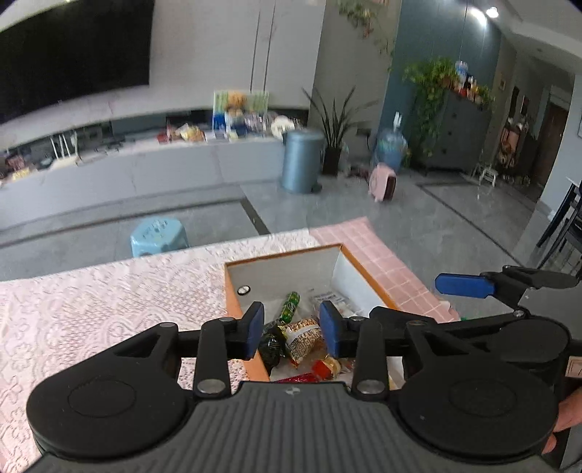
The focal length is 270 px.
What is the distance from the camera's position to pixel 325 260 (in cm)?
49.4

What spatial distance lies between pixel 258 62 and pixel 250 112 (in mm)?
374

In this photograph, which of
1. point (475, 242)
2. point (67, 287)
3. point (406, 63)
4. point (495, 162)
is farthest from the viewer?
point (495, 162)

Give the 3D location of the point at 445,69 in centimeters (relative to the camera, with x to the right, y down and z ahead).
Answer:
(150.8, -170.6, 192.9)

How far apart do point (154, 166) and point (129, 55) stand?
29.19 inches

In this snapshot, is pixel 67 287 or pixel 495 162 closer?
pixel 67 287

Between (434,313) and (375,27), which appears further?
(375,27)

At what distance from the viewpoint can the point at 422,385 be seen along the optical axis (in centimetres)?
5.6

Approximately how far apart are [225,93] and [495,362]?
76.57 inches

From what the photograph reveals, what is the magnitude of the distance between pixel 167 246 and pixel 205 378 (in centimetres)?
105.0

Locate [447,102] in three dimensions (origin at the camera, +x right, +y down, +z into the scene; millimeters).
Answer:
(1523, -1388, 2067)

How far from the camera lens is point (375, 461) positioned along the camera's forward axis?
3.9 cm

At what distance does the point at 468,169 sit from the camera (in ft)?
9.31

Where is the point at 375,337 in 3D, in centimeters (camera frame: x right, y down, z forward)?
(2.9, 3.2, 8.8)

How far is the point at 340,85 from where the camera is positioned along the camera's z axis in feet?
6.34

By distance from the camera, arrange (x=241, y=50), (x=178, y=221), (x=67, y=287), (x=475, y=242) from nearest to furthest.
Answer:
(x=67, y=287) < (x=178, y=221) < (x=241, y=50) < (x=475, y=242)

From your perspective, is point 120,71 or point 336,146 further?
point 336,146

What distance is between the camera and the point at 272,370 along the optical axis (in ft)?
1.27

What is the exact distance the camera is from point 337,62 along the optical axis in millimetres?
1791

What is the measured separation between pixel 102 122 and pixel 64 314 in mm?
1571

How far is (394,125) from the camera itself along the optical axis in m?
2.23

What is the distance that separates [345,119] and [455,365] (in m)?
2.12

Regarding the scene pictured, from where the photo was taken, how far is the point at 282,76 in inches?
67.20
